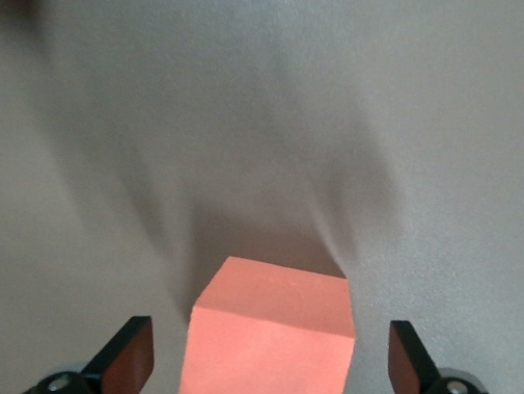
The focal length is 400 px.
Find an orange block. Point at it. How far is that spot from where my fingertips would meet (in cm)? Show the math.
Where the fingertips would meet: pixel (271, 340), depth: about 16.4 cm
Orange block: pixel (268, 350), depth: about 14.9 cm
Forward = object depth - fingertip depth = 14.9 - 16.4 = -1.5 cm
Right of the fingertips: about 0.0 cm
Down from the fingertips: about -0.2 cm
Straight-line distance = sqrt(forward^2 + right^2 + down^2) = sqrt((-1.5)^2 + 0.0^2 + (-0.2)^2) = 1.5 cm
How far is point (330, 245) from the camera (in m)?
0.203
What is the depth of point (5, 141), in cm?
20.4
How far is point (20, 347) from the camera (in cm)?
22.1
